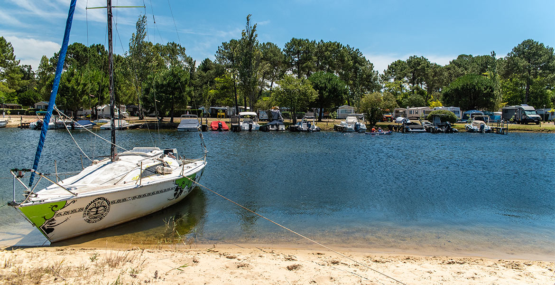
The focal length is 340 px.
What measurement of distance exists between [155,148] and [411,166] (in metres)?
21.9

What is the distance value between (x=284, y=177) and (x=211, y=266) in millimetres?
14783

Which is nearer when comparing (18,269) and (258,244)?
(18,269)

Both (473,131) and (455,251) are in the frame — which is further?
(473,131)

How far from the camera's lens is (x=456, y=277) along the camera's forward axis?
29.5ft

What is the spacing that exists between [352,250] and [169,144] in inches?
1417

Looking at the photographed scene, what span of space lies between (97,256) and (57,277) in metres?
1.81

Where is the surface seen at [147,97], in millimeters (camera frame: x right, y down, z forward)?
(-26931, -9305, 69625)

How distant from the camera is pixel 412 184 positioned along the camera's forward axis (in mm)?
22531

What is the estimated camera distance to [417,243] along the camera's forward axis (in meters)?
12.4

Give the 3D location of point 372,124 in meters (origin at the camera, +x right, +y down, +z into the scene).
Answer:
(21.44, -4.03, 76.00)

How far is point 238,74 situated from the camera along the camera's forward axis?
79.8 m

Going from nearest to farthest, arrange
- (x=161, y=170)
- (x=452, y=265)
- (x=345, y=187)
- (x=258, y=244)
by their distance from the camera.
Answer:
1. (x=452, y=265)
2. (x=258, y=244)
3. (x=161, y=170)
4. (x=345, y=187)

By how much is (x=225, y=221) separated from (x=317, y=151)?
990 inches

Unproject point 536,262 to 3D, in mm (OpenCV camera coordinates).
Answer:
(7962, 3700, 10320)

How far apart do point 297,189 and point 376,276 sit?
11605 mm

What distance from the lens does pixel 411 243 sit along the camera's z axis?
1231 cm

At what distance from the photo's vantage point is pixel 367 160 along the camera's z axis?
32.6 meters

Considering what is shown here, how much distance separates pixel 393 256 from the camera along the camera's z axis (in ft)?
35.5

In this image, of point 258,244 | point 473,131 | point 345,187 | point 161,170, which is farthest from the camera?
point 473,131

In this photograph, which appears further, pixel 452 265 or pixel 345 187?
pixel 345 187

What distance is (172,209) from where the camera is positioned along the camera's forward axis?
51.8ft

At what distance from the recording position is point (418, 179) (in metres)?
23.9
